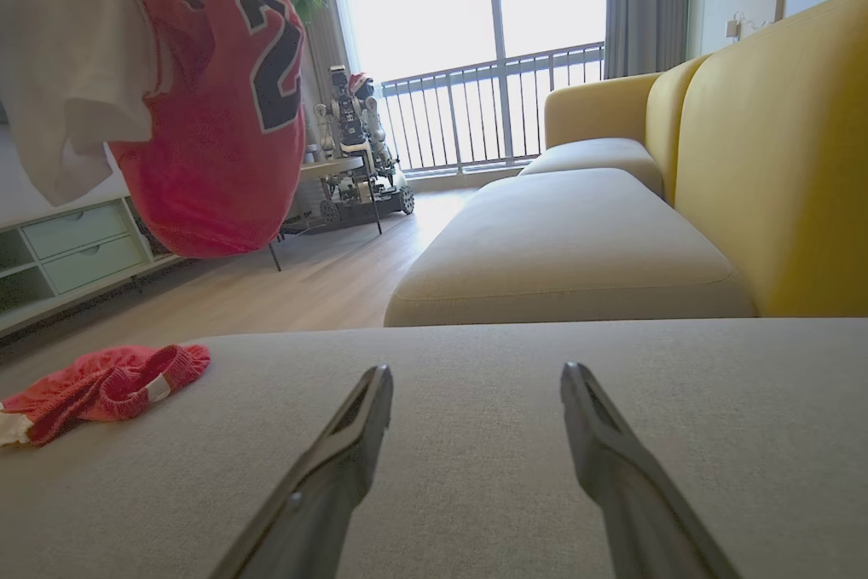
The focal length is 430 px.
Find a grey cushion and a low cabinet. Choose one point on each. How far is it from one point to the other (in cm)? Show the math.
Grey cushion: at (691, 477), depth ≈ 22.5 cm
Low cabinet: at (51, 246), depth ≈ 173.4 cm
Offset across the image ≈ 190.7 cm
Depth offset = 173.4 - 22.5 = 150.9 cm
Total distance = sqrt(offset across the image^2 + depth offset^2) = sqrt(190.7^2 + 150.9^2) = 243.2 cm
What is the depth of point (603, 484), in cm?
8.0
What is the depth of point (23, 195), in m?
1.827
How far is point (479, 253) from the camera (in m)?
0.741
